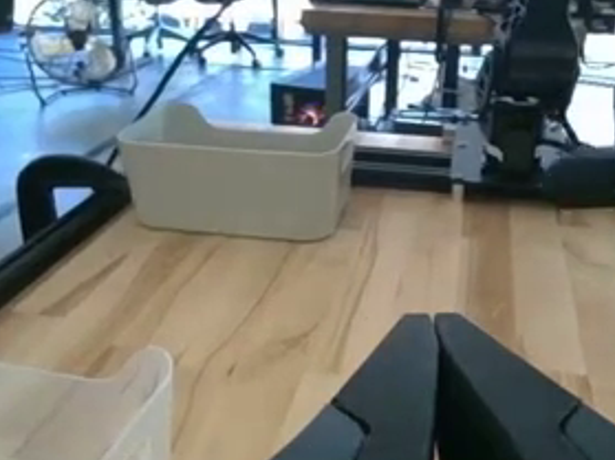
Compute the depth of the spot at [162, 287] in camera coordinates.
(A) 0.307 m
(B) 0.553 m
(B) 0.553 m
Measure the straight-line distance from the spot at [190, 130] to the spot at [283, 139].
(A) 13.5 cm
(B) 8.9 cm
(B) 8.9 cm
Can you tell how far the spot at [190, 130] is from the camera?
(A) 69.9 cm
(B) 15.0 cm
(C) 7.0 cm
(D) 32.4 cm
(A) 69.9 cm
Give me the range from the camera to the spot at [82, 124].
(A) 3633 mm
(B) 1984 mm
(A) 3633 mm
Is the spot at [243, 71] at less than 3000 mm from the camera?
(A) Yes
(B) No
(B) No
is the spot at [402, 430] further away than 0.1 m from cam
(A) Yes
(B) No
(B) No
